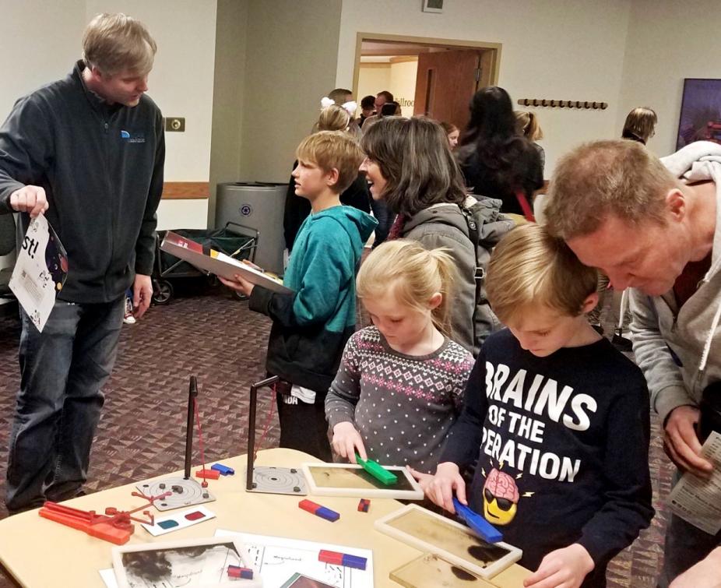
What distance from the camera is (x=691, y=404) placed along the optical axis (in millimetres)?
1450

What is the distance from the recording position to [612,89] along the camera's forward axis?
7316 millimetres

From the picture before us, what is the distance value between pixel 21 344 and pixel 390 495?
135 centimetres

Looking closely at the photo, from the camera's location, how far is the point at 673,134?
687cm

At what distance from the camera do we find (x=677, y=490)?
1.44 m

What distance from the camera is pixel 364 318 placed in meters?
3.93

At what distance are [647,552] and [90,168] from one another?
218 centimetres

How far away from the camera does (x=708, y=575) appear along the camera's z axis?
1.06 m

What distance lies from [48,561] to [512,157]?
2.23 m

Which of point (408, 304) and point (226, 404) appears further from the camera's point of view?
point (226, 404)

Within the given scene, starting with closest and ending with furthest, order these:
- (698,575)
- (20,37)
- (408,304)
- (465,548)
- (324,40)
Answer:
(698,575) → (465,548) → (408,304) → (20,37) → (324,40)

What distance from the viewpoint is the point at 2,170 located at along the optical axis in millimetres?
2062

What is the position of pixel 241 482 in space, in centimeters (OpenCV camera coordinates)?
(-23, 37, 153)

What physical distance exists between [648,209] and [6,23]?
4.34 meters

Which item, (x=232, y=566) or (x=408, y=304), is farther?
(x=408, y=304)

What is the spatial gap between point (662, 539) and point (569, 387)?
1658 mm

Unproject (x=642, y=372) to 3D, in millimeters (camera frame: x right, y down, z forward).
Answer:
(525, 146, 1440)

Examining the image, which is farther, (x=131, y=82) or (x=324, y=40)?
(x=324, y=40)

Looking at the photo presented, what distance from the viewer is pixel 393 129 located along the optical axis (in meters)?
2.13

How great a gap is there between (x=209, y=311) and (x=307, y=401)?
131 inches

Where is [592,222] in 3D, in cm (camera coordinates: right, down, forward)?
(35, -11, 118)

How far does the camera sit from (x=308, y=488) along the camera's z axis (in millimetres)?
1510

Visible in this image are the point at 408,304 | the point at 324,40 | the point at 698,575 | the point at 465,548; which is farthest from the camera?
the point at 324,40
